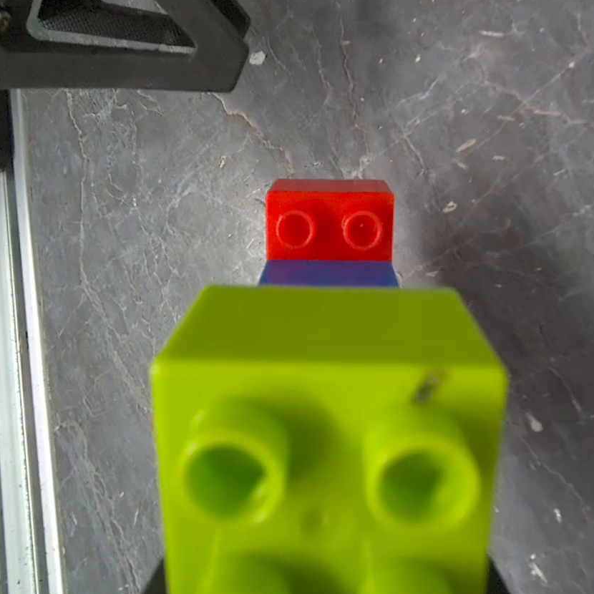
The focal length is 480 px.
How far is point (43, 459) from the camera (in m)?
0.24
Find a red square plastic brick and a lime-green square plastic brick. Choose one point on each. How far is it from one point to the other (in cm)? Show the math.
Red square plastic brick: pixel (327, 217), depth ~ 11.6 cm
Lime-green square plastic brick: pixel (332, 396), depth ~ 5.0 cm
Difference in the image plane ~ 1.9 cm
Depth difference = 11.6 - 5.0 = 6.6 cm
Straight-line distance = sqrt(difference in the image plane**2 + depth difference**2) = sqrt(1.9**2 + 6.6**2) = 6.9 cm
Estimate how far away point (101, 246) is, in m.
0.24
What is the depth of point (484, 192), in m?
0.17
